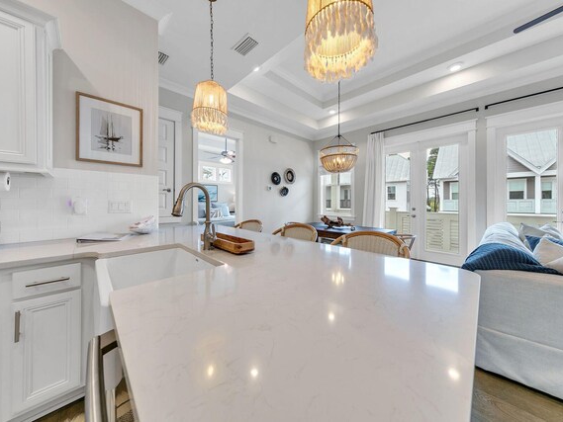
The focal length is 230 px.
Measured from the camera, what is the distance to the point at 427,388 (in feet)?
1.08

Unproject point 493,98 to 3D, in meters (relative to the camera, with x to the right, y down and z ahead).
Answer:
(3.03, -1.62, 3.35)

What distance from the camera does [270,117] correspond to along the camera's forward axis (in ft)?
14.5

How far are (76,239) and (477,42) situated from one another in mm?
4451

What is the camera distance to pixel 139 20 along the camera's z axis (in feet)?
6.62

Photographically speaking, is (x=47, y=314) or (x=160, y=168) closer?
(x=47, y=314)

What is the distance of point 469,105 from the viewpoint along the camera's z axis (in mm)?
3553

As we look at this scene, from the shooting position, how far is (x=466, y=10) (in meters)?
2.45

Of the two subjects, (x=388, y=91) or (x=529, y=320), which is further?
(x=388, y=91)

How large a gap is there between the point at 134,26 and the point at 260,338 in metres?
2.71

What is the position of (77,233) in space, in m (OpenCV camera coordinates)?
(-1.52, 0.17, 1.72)

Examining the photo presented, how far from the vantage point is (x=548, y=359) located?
1316 mm

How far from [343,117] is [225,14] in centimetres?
305

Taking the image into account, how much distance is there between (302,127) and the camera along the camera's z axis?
16.3 ft

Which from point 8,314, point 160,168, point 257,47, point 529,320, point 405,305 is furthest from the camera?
point 160,168

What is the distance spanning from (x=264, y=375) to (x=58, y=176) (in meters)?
2.11

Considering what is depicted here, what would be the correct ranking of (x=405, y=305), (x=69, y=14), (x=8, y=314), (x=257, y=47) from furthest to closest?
(x=257, y=47)
(x=69, y=14)
(x=8, y=314)
(x=405, y=305)

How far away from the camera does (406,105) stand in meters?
3.81

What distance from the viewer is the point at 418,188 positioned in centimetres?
412

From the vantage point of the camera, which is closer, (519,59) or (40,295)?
(40,295)

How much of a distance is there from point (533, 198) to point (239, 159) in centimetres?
430

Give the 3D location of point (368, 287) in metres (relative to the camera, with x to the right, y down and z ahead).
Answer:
(0.28, 0.24, 0.74)

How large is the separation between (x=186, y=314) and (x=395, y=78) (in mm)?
4169
